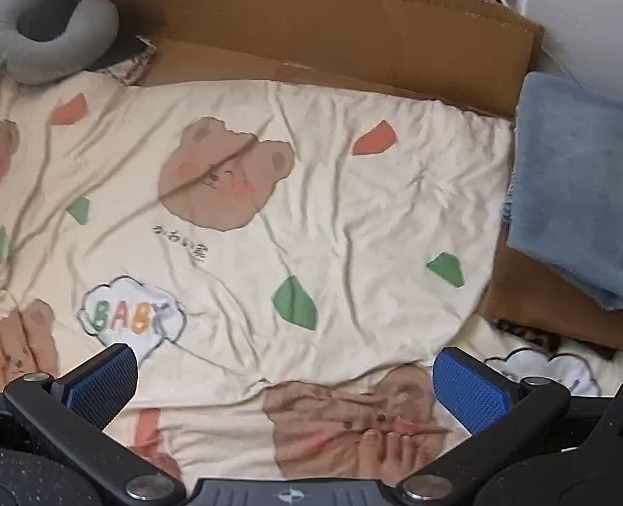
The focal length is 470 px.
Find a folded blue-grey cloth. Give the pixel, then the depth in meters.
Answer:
(595, 188), 0.497 meters

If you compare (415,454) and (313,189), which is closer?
(415,454)

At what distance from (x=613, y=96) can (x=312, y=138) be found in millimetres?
496

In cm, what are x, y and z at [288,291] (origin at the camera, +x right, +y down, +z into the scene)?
(-3.1, 5.1, 64.8)

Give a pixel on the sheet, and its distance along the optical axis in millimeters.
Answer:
(235, 203), 720 millimeters

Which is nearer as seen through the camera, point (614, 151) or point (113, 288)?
point (614, 151)

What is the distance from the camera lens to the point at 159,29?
3.082ft

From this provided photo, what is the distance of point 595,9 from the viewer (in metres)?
0.512

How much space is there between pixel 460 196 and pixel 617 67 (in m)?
0.326

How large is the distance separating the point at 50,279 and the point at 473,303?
63.9cm

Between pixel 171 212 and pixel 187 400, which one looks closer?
pixel 187 400

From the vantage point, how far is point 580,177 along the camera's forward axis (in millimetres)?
502

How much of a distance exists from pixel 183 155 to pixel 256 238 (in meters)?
0.208

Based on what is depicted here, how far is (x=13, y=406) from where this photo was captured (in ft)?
0.245

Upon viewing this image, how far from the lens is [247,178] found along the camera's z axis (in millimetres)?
737

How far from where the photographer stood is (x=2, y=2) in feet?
2.426

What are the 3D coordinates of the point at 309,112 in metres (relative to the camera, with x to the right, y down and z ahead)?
(-0.002, -0.235, 0.782)

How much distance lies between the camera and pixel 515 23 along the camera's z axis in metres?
0.575

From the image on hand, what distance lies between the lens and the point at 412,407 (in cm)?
55.5
